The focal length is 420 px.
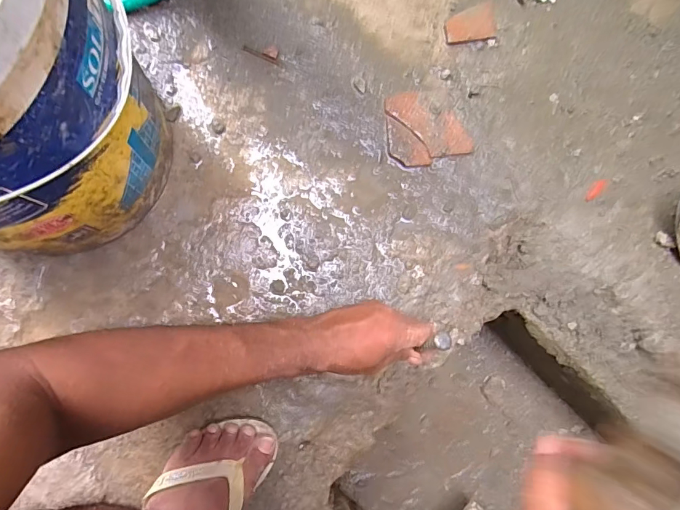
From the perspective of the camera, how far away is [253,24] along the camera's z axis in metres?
0.561

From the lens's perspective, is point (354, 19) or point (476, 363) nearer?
point (354, 19)

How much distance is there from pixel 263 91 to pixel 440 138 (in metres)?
0.244

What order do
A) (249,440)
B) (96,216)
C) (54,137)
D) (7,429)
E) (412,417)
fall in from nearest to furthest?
(7,429)
(54,137)
(96,216)
(249,440)
(412,417)

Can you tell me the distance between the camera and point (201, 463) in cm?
47.6

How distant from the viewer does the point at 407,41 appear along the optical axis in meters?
0.582

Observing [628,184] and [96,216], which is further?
[628,184]

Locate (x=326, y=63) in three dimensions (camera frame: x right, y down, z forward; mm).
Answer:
(-18, -256, 568)

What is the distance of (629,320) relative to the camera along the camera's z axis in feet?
1.920

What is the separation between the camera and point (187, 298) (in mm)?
521

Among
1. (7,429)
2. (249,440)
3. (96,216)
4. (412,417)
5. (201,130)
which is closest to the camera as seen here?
(7,429)

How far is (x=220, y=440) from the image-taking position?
19.23 inches

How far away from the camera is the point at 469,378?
2.598 feet

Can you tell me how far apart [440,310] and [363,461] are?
1.215ft

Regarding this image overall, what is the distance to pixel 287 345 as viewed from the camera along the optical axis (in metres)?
0.385

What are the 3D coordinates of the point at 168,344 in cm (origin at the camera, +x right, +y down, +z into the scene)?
(-13.5, 7.1, 32.4)

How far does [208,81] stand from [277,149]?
12.5 centimetres

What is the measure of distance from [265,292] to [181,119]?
9.76 inches

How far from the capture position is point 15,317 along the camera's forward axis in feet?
1.620

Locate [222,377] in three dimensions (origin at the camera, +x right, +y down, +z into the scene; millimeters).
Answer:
(-100, 104, 348)

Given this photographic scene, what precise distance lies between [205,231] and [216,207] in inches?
1.34

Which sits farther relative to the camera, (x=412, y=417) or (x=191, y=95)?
(x=412, y=417)

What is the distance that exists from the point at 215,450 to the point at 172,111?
16.71 inches
